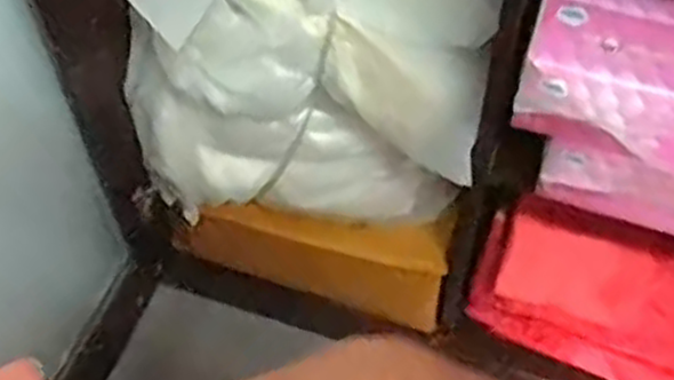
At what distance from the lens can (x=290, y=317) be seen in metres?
1.22

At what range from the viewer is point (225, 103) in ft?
2.77

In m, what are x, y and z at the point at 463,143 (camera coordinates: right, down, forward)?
(0.116, -0.043, 0.801)

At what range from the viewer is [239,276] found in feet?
3.94

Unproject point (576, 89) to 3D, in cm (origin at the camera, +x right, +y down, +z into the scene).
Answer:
(18.8, -7.8, 67.7)

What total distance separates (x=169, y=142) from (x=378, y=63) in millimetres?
302

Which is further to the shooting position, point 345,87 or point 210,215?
point 210,215

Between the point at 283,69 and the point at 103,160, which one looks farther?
the point at 103,160

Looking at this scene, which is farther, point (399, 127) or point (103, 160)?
point (103, 160)

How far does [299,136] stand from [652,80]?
390 mm

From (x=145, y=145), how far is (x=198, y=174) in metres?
0.07

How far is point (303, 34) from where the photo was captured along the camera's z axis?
786 millimetres

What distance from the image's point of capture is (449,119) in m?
0.79

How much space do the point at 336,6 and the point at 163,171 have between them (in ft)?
1.09

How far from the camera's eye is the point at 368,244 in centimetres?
105.3

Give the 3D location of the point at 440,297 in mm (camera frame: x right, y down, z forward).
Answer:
(129, 132, 1090)

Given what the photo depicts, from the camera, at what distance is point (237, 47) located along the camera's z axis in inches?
30.82

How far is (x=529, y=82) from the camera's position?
0.69 meters

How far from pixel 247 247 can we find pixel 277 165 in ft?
0.62

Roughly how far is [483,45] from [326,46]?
0.15 m

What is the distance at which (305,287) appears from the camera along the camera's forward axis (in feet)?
3.81
